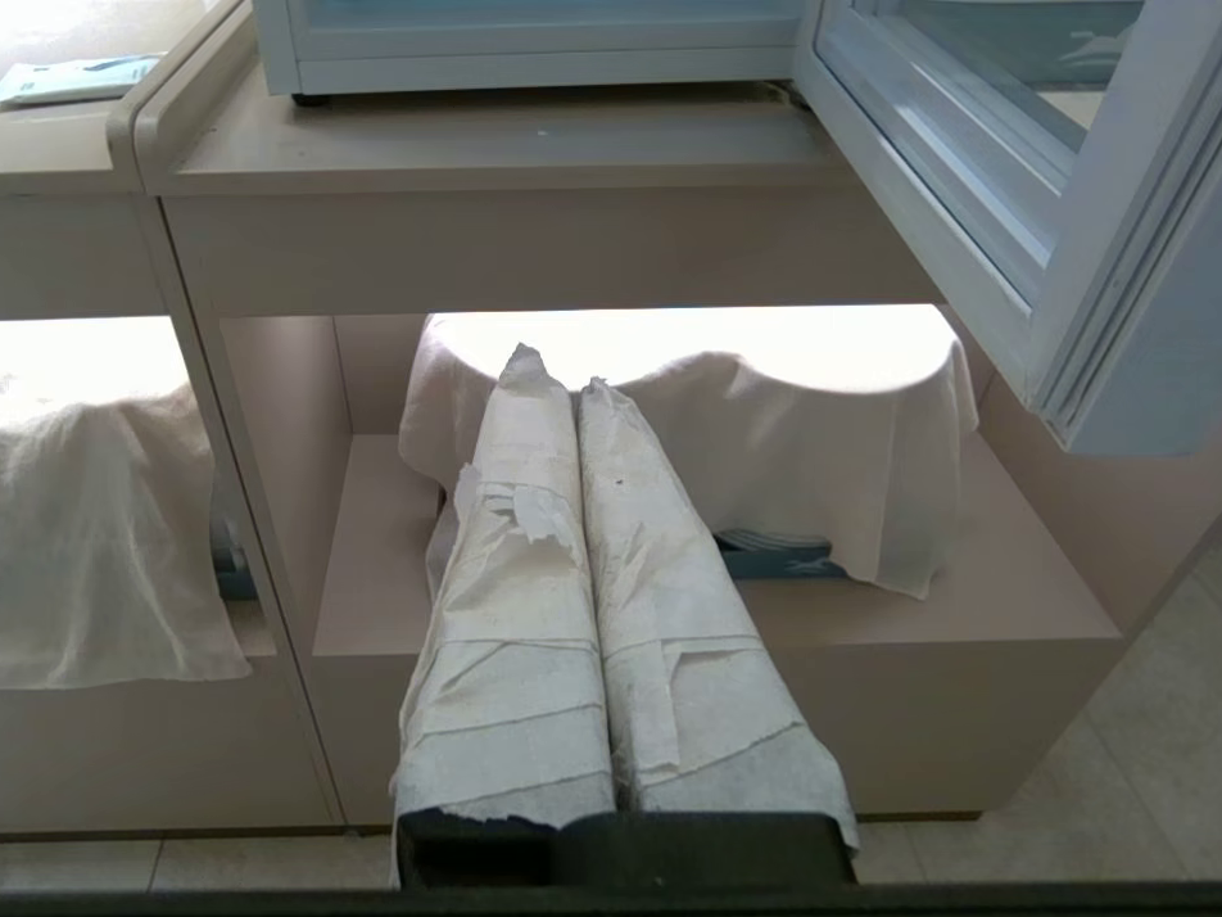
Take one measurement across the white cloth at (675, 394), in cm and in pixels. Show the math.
True size ≈ 53.2 cm
Edge pixels: (421, 336), (958, 459)
Size in the image = √((958 − 421)² + (459 − 336)²) = 551 px
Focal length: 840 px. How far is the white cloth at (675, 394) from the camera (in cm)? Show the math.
Depth = focal length × true size ÷ size in the image = 840 × 53.2 ÷ 551 = 81.1 cm
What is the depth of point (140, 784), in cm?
99.1
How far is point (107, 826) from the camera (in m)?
1.06
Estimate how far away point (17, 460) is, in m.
0.79
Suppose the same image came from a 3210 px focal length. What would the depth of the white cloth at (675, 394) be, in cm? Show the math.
Depth = focal length × true size ÷ size in the image = 3210 × 53.2 ÷ 551 = 309.9 cm
